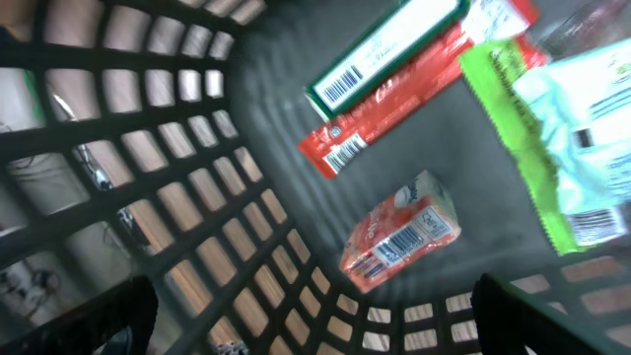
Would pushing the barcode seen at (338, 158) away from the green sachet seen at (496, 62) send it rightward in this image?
no

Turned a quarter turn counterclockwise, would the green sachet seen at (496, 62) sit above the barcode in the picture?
yes

